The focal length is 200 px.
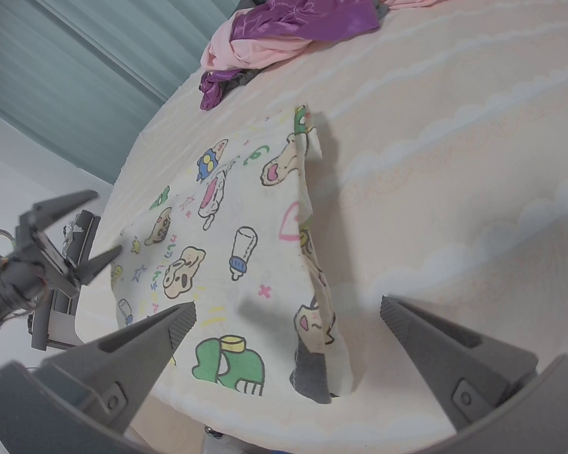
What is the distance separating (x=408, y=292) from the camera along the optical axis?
0.090m

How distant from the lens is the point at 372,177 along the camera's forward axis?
0.396ft

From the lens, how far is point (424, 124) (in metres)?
0.109

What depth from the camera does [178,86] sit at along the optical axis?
4.073 feet

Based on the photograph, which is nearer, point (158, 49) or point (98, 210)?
point (158, 49)

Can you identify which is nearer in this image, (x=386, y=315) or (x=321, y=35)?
(x=386, y=315)

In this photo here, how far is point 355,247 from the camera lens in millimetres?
114

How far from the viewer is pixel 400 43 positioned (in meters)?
0.142

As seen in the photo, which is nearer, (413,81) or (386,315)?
(386,315)

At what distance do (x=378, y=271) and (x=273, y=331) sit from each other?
0.064 meters

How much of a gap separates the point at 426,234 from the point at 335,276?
0.184 feet

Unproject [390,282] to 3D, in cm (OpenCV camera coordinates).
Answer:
(5.6, 3.0, 9.6)

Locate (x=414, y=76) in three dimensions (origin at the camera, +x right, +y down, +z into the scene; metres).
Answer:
(0.114, -0.127, 0.123)

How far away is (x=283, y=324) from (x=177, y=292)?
97 mm

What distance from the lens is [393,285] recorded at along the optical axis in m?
0.095

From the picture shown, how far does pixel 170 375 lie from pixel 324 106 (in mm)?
316

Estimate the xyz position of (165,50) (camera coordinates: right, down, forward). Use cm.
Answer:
(-87.9, -126.2, 97.1)

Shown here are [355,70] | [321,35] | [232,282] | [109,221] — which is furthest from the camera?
[109,221]

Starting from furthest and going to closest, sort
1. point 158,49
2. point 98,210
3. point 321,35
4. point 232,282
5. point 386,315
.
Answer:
point 98,210 > point 158,49 > point 321,35 > point 232,282 > point 386,315

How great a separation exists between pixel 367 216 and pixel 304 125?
8.1 centimetres

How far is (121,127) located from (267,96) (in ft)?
6.734

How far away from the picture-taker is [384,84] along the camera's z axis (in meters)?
0.139

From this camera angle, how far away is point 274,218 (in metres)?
0.115
